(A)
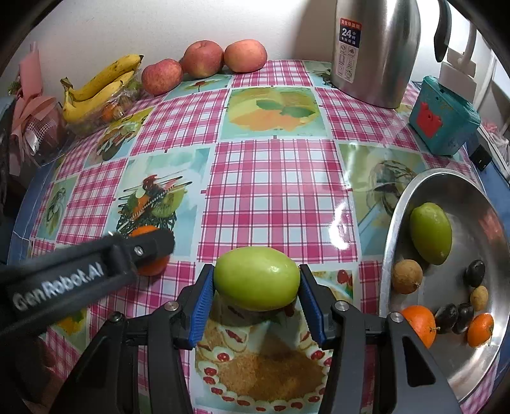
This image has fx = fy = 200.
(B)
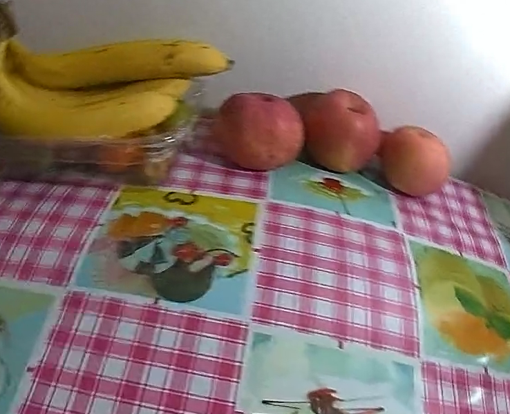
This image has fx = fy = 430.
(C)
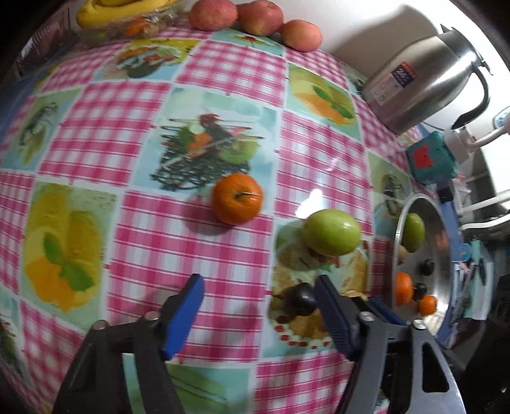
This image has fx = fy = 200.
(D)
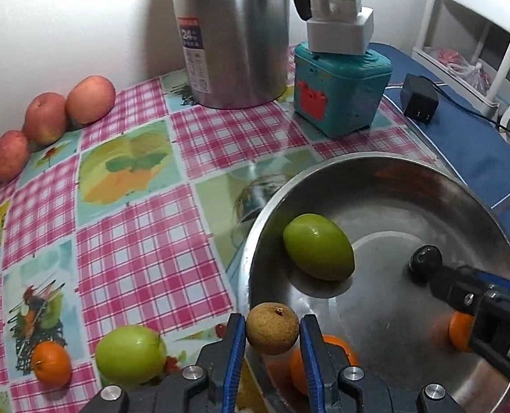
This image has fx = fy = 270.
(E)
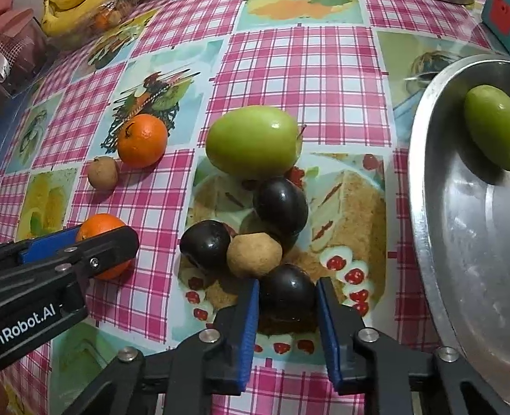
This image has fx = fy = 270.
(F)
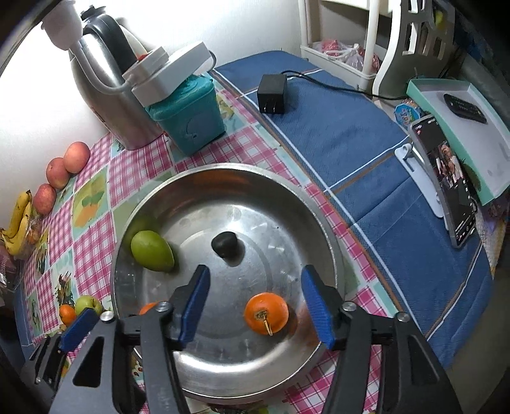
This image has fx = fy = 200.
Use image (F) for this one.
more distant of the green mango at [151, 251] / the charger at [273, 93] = charger
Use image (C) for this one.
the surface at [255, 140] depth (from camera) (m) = 0.177
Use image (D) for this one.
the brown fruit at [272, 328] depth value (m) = 0.104
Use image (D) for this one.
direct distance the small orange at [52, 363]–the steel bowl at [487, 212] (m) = 0.372
